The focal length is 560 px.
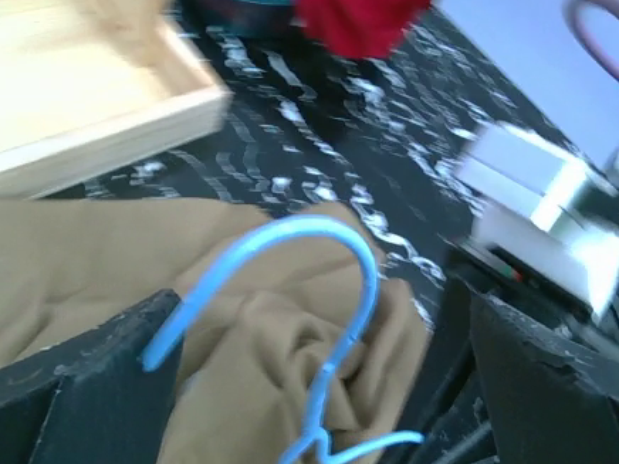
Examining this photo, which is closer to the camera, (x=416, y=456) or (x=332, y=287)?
(x=416, y=456)

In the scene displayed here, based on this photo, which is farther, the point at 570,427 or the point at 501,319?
the point at 501,319

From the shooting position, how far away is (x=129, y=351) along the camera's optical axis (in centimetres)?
10.7

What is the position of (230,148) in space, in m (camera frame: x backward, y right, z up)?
(-0.564, -0.079, 0.085)

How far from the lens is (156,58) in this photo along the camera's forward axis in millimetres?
563

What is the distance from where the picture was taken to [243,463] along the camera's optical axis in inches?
14.79

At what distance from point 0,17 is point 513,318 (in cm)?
58.3

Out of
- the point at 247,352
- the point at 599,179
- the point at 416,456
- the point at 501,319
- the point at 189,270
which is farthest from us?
the point at 189,270

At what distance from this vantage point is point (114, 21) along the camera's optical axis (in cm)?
58.4

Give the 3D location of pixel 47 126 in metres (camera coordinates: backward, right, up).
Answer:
(-0.495, -0.230, 0.092)

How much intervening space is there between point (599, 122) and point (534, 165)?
73.4 cm

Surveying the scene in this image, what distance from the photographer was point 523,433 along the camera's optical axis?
0.105m

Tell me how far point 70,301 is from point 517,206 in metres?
0.315

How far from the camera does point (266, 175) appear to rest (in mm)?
562

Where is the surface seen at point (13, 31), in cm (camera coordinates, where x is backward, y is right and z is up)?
(-53.5, -28.1, 19.0)

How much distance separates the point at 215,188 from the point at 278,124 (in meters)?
0.119

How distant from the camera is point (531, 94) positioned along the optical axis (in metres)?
0.822

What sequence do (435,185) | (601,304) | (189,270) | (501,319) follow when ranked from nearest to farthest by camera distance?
(501,319) < (601,304) < (189,270) < (435,185)

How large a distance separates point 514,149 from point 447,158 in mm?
508

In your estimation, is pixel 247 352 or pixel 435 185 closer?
pixel 247 352

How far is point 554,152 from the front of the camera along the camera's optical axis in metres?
0.177

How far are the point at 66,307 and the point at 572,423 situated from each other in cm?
35.8

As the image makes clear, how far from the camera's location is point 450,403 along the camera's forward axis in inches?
8.77
